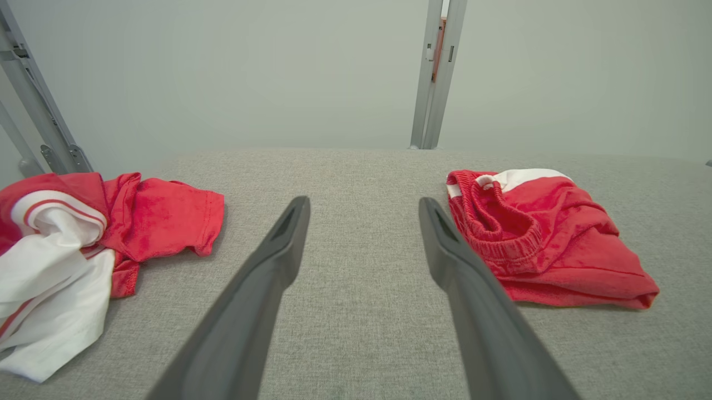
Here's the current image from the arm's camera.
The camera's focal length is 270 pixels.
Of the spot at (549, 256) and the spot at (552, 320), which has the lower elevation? The spot at (552, 320)
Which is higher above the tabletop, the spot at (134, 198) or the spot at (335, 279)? The spot at (134, 198)
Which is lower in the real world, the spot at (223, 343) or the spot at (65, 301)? The spot at (65, 301)
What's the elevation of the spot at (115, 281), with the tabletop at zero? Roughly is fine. Roughly 16 millimeters
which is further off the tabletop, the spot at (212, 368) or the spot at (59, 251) The spot at (212, 368)
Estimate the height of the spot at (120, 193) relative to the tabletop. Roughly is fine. Roughly 35 millimeters
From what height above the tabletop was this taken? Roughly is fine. Roughly 198 millimeters
